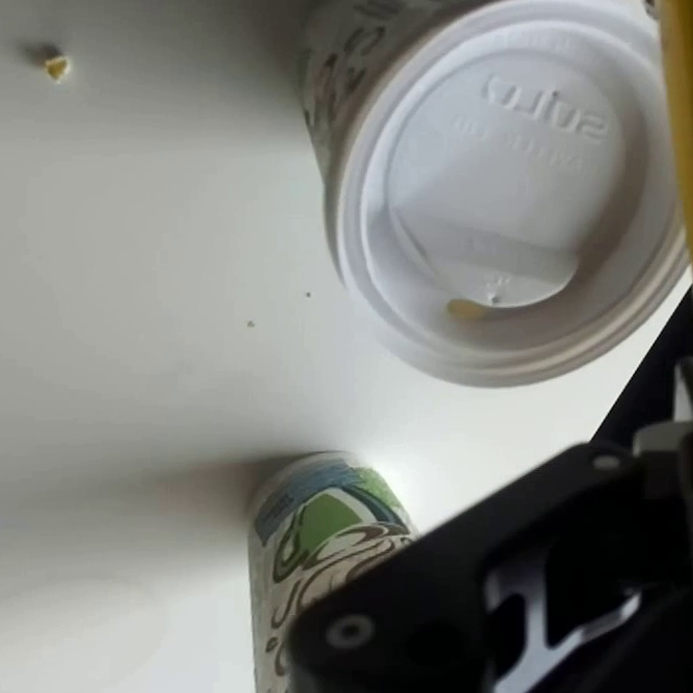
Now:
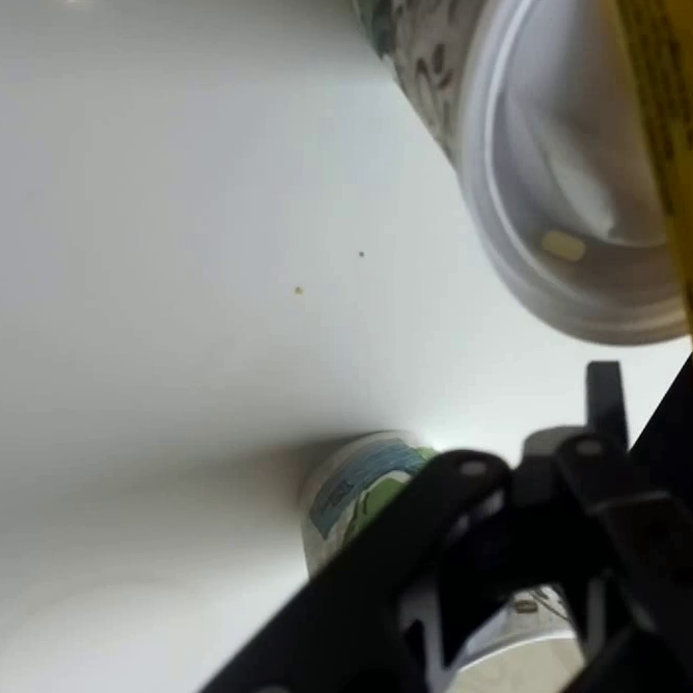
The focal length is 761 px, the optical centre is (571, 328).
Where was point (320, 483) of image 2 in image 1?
[265, 496]
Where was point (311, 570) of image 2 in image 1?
[251, 574]
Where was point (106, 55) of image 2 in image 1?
[86, 128]
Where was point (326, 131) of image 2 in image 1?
[277, 191]
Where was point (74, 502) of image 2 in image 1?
[41, 504]
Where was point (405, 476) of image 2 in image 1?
[340, 494]
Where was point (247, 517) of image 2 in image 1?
[198, 524]
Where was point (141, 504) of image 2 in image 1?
[102, 509]
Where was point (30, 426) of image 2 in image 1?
[5, 436]
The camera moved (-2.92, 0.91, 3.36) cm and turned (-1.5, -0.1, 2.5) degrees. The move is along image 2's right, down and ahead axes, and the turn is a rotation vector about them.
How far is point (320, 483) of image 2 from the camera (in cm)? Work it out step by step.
In image 1: (265, 496)
Lens distortion: small
With the camera's turn undone = (265, 496) rotated by (1.5, 0.1, -2.5) degrees = (275, 488)
Disparity in x = 275 - 320 = -45 px
Pixels from centre = 275 - 571 = -296 px
Depth = (focal length * move right - pixels from centre * move ahead) / disparity = (761 * (-2.92) - (-296) * 3.36) / (-45) = (-2222.12 - (-994.56)) / (-45) = -1227.56 / (-45) = 27.3 cm
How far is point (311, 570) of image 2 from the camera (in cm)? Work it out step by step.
In image 1: (251, 574)
Lens distortion: small
With the camera's turn undone = (251, 574) rotated by (1.5, 0.1, -2.5) degrees = (266, 566)
Disparity in x = 266 - 311 = -45 px
Pixels from centre = 266 - 571 = -305 px
Depth = (focal length * move right - pixels from centre * move ahead) / disparity = (761 * (-2.92) - (-305) * 3.36) / (-45) = (-2222.12 - (-1024.8)) / (-45) = -1197.32 / (-45) = 26.6 cm
